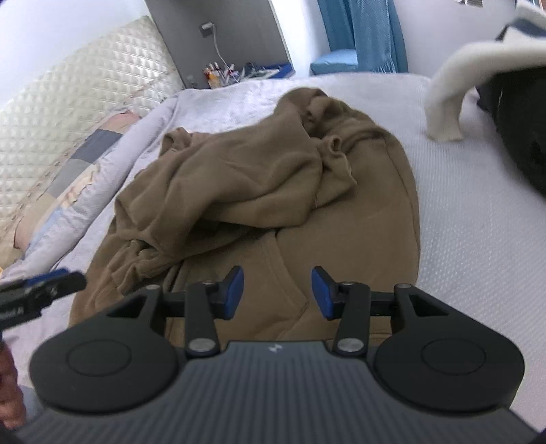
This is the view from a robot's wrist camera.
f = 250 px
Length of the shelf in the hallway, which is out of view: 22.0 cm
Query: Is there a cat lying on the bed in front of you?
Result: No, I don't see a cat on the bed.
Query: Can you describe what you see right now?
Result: My black gripper is over a bed with a pale sheet, where a rumpled brown garment is spread out, with pillows or bedding to the left and a few other items around the edges.
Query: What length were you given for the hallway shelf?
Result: 22.0 cm
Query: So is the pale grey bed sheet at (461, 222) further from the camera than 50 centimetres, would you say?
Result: nope
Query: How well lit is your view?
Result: Bright and evenly lit
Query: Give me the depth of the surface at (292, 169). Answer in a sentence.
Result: It's roughly 30.4 centimetres from the lens.
